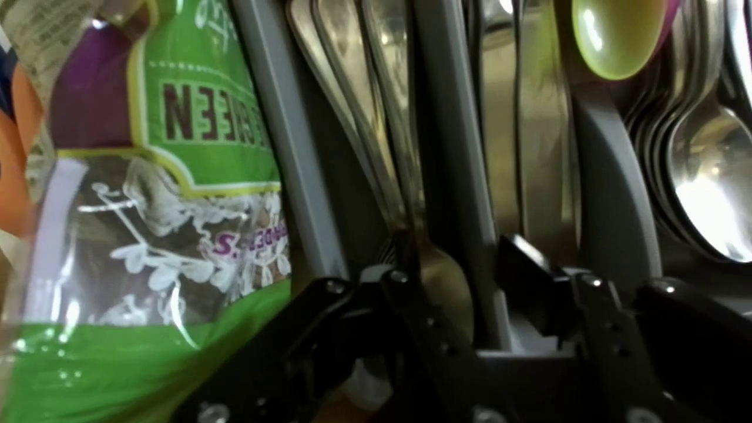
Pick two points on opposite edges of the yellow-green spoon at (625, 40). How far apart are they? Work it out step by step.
Physical size ~ 3.2 cm
Opposite edges: (575, 40), (664, 40)
Size in the image = 664 - 575 = 89 px
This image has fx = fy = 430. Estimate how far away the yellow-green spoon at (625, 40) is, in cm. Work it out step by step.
Depth = focal length * physical size / size in the image = 430 * 3.2 / 89 = 15.5 cm
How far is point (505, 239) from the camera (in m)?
0.155
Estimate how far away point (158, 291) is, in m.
0.106
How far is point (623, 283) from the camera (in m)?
0.188
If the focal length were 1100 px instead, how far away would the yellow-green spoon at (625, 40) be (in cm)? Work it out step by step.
Depth = focal length * physical size / size in the image = 1100 * 3.2 / 89 = 39.6 cm
